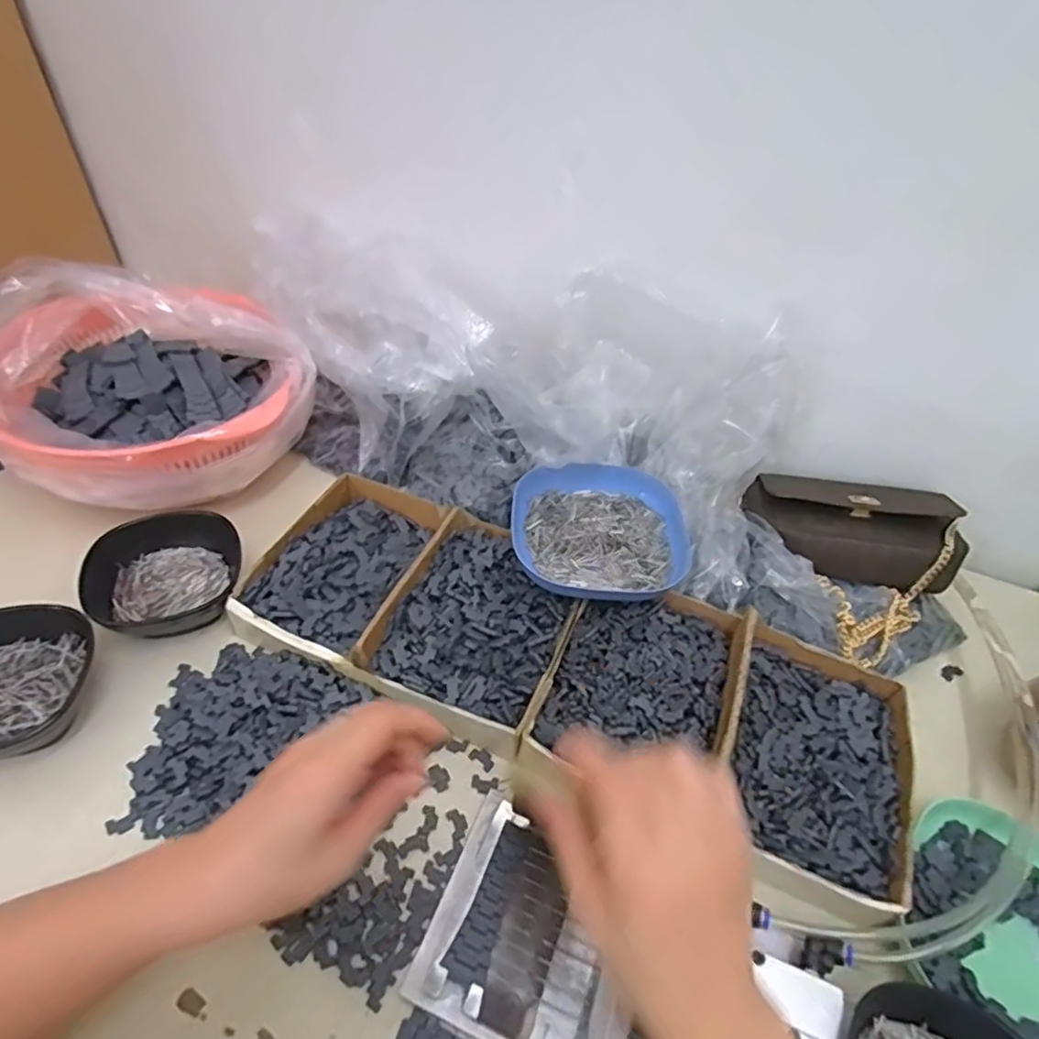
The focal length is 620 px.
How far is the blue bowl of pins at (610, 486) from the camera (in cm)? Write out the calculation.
Edge pixels: (510, 536), (690, 537)
Physical size: about 15.1 cm
Size in the image = sqrt((690 - 510)^2 + (537 - 536)^2) = 180 px
Depth = focal length * physical size / size in the image = 620 * 15.1 / 180 = 52.0 cm
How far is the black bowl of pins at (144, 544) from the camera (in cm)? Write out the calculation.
Edge pixels: (79, 572), (240, 571)
Physical size: about 12.6 cm
Size in the image = sqrt((240 - 79)^2 + (572 - 571)^2) = 161 px
Depth = focal length * physical size / size in the image = 620 * 12.6 / 161 = 48.5 cm
